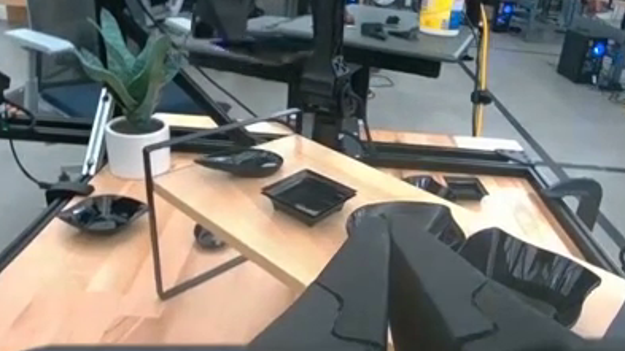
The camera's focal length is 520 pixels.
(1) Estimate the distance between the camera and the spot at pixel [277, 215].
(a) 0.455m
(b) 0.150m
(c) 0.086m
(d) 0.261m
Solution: (a) 0.455m
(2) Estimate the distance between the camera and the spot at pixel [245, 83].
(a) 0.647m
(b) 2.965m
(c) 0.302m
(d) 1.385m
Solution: (d) 1.385m
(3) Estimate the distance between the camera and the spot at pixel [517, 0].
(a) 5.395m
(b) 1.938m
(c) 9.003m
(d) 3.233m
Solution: (a) 5.395m
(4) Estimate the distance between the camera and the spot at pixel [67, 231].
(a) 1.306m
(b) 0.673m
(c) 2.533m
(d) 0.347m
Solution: (b) 0.673m
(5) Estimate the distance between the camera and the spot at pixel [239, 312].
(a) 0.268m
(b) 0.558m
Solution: (b) 0.558m
